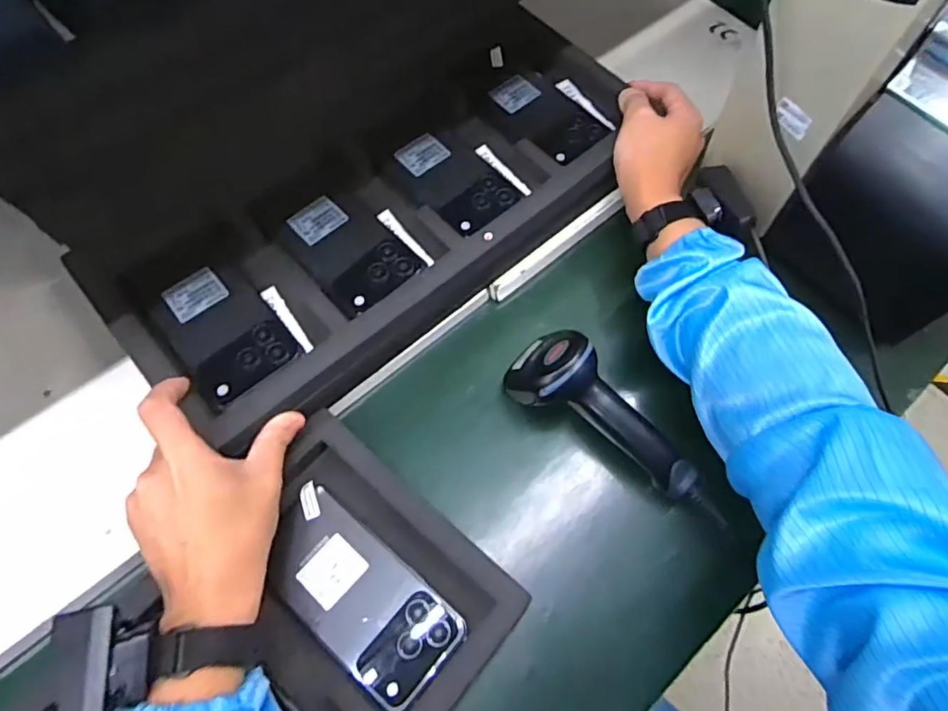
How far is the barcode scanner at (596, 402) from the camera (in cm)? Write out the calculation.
Edge pixels: (502, 379), (726, 520)
Physical span: about 21.4 cm
Span in pixels = sqrt((726 - 502)^2 + (520 - 379)^2) = 265 px
Focal length: about 560 px
Distance = focal length * physical span / span in pixels = 560 * 21.4 / 265 = 45.2 cm
